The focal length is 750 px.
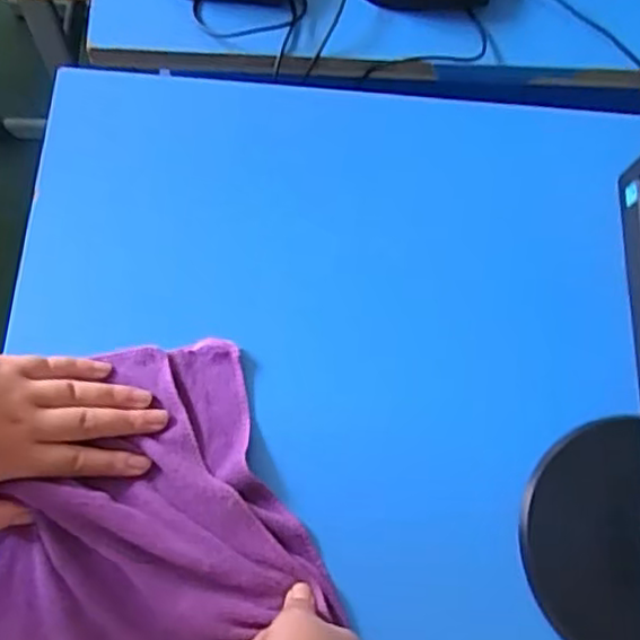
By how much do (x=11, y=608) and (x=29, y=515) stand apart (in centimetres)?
5.6

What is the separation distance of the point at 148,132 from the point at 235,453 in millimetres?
296

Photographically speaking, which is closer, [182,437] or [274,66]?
[182,437]

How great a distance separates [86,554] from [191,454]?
87 millimetres

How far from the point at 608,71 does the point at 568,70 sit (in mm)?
33

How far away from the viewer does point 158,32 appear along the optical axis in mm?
590

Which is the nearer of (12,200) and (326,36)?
(326,36)

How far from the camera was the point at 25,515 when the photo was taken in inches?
18.14

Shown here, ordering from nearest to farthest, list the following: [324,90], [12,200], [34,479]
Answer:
[34,479], [324,90], [12,200]

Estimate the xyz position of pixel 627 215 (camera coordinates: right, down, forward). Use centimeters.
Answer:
(19.9, -6.8, 49.9)

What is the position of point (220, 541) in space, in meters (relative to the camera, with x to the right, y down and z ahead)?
(-0.062, 0.137, 0.465)

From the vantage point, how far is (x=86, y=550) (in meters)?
0.453

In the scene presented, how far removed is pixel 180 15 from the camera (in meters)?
0.593

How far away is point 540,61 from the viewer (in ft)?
1.995

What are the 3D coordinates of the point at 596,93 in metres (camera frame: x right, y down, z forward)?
(0.227, -0.187, 0.630)

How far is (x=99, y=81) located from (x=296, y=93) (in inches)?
6.17

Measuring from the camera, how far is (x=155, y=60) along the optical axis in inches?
22.97

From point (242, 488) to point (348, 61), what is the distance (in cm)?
34.6

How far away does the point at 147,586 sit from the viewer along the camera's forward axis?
451mm

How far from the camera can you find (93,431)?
468 mm

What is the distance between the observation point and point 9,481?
45.2cm

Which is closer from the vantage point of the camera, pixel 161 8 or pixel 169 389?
pixel 169 389

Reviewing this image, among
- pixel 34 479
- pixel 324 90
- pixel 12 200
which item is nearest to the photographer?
pixel 34 479
